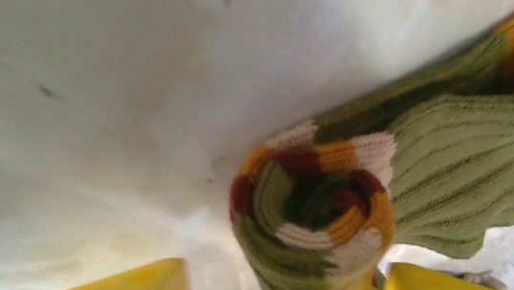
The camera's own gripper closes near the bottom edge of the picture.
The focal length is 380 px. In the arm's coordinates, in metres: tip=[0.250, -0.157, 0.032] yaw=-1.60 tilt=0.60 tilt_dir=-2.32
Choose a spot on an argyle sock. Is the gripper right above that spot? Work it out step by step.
Argyle sock: pixel (455, 144)
Spot straight below the gripper: (287, 280)
Error right in the image ≈ 0.062 m
Error up in the image ≈ 0.010 m
Image right, in the arm's axes = (cos(yaw), sin(yaw)) = (cos(-1.60), sin(-1.60)) = (-0.029, -1.000)
Image up, in the arm's axes = (-sin(yaw), cos(yaw)) = (1.000, -0.029)
Move = error right × image right + error up × image up = 0.062 × (-0.029, -1.000) + 0.010 × (1.000, -0.029) = (0.008, -0.062) m
New position = tip + move = (0.250, -0.157) + (0.008, -0.062) = (0.258, -0.219) m
Length of the move = √(0.008² + (-0.062)²) = 0.063 m
Lined up (within 0.02 m)? 0.063 ≥ 0.02, so no
